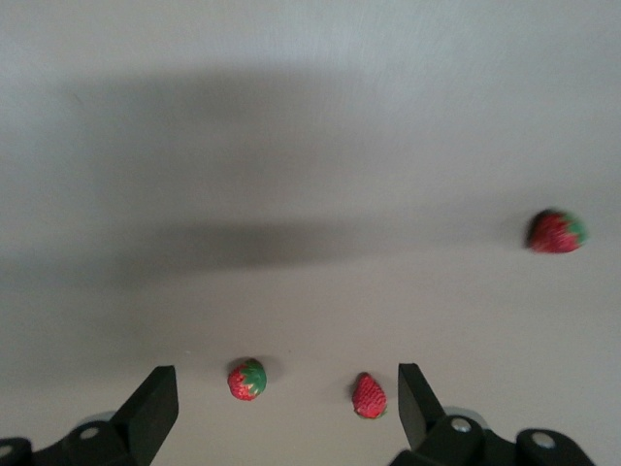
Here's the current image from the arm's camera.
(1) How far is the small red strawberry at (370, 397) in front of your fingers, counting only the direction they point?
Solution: about 15.7 cm
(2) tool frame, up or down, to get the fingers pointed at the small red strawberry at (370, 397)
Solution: down
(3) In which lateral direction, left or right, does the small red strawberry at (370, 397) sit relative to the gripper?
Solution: right
